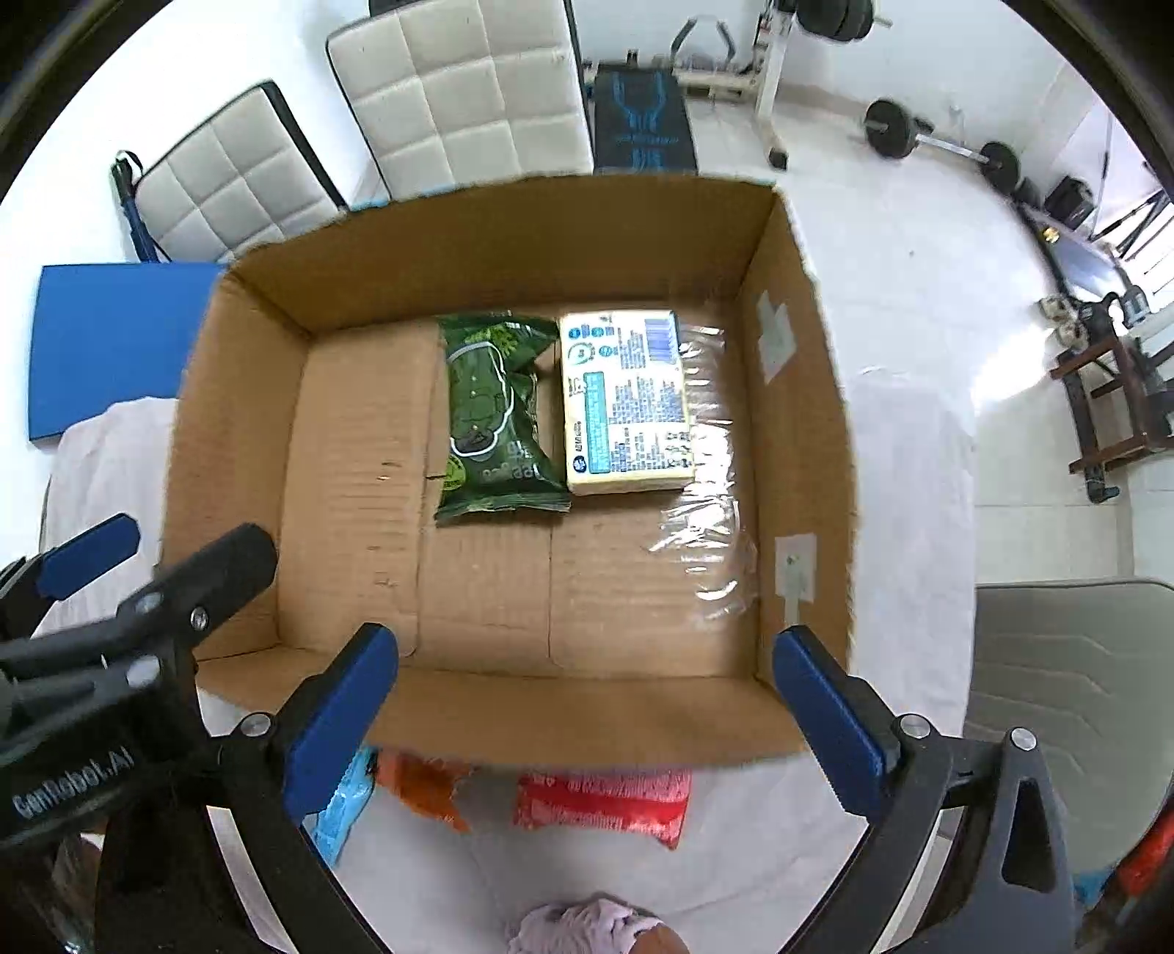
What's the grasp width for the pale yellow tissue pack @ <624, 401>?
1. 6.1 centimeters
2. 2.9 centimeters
1

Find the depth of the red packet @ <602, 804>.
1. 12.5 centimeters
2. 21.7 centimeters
2

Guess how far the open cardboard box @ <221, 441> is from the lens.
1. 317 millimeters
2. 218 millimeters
2

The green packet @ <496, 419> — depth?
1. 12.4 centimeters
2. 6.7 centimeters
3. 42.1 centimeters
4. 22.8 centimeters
4

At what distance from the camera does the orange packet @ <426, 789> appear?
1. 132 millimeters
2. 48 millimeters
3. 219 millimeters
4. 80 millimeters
3

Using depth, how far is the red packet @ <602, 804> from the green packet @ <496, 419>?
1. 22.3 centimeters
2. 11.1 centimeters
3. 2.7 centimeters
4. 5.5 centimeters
1

